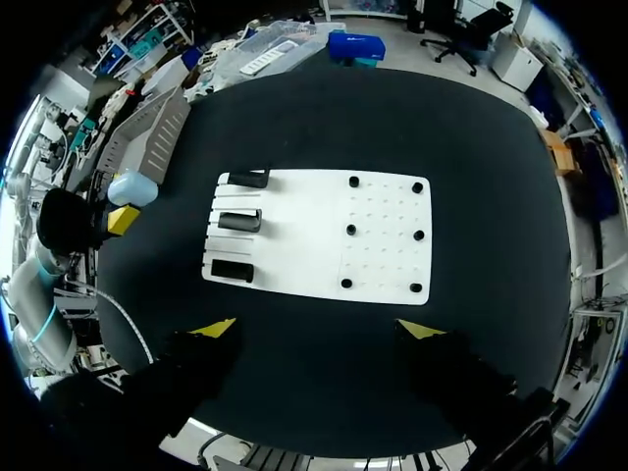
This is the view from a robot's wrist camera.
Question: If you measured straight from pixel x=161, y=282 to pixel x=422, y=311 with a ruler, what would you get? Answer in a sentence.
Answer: Between pixel x=161, y=282 and pixel x=422, y=311, the distance is 15.9 inches.

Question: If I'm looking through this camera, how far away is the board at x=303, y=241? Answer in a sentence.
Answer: The depth of the board at x=303, y=241 is 9.6 inches.

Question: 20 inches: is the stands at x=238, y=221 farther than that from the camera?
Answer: No.

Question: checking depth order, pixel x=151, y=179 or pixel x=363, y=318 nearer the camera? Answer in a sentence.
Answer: Between pixel x=363, y=318 and pixel x=151, y=179, the nearer to the camera turns out to be pixel x=363, y=318.

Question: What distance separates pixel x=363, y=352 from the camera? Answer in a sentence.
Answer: The z-distance from the camera to pixel x=363, y=352 is 8.8 inches.

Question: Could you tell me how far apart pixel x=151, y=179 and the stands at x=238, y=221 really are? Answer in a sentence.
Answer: The segment joining pixel x=151, y=179 and the stands at x=238, y=221 has a length of 9.7 inches.

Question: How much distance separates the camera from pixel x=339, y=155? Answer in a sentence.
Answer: Relative to the camera, pixel x=339, y=155 sits at a depth of 10.4 inches.

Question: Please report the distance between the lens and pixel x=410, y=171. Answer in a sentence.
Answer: Measured from the camera, pixel x=410, y=171 is 9.7 inches away.

